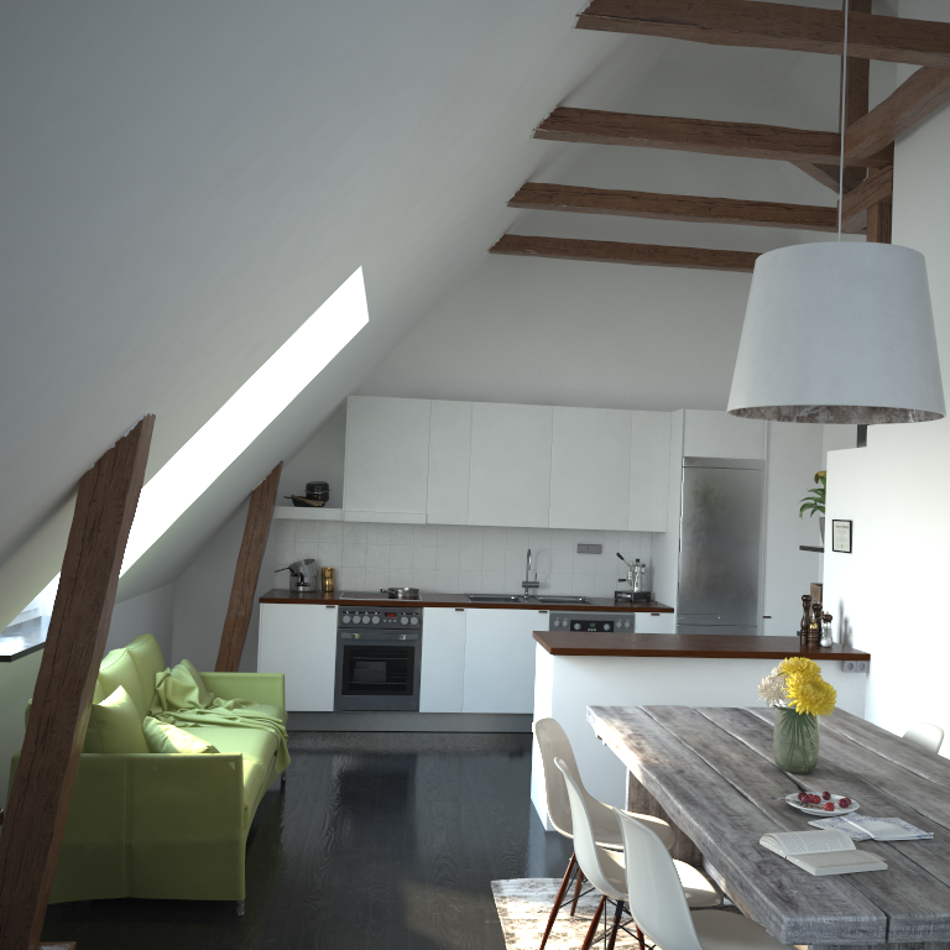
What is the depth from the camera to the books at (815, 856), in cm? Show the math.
Edges: (759, 840), (887, 867)
Actual size parallel to the image plane ≈ 32.1 cm
Apparent size = sqrt((887 - 759)^2 + (867 - 840)^2) = 131 px
Focal length ≈ 1100 px
Depth = focal length * actual size / apparent size = 1100 * 32.1 / 131 = 269.5 cm
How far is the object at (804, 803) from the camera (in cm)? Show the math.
Edges: (774, 799), (839, 805)
Actual size parallel to the image plane ≈ 18.5 cm
Apparent size = sqrt((839 - 774)^2 + (805 - 799)^2) = 65 px
Depth = focal length * actual size / apparent size = 1100 * 18.5 / 65 = 313.1 cm
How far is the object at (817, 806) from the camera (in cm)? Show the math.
Edges: (797, 807), (837, 807)
Actual size parallel to the image plane ≈ 11.3 cm
Apparent size = 837 - 797 = 40 px
Depth = focal length * actual size / apparent size = 1100 * 11.3 / 40 = 310.8 cm
